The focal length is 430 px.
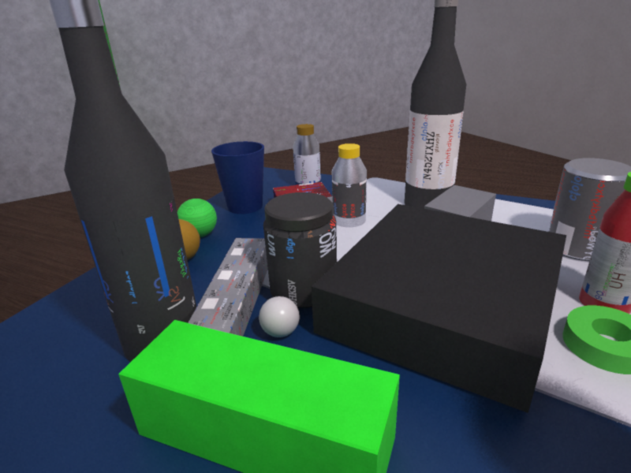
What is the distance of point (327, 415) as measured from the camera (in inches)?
10.32

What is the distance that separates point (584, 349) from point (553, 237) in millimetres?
133

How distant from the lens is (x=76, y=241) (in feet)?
8.236

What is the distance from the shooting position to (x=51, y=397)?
1.212 feet

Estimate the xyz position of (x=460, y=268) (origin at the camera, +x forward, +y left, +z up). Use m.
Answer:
(0.416, -0.141, -0.031)

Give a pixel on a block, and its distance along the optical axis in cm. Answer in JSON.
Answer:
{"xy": [261, 404], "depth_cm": 27.2}

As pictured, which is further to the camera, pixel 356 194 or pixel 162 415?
pixel 356 194

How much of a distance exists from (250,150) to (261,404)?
20.15 inches

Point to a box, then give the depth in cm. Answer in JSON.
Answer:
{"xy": [447, 299], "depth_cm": 37.2}

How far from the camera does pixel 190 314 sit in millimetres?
404

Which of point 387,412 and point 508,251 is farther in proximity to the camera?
point 508,251

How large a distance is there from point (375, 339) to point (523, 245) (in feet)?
0.645

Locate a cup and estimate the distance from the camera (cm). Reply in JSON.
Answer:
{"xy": [240, 175], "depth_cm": 65.7}

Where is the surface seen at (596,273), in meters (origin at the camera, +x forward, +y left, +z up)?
(0.427, -0.281, -0.037)

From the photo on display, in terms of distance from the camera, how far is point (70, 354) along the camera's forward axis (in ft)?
1.368

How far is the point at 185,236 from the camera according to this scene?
1.765ft

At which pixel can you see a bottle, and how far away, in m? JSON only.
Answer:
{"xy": [435, 113], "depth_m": 0.596}

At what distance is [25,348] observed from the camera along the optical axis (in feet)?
1.399

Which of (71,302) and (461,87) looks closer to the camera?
(71,302)

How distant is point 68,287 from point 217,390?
340 mm

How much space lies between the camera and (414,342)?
1.190 feet
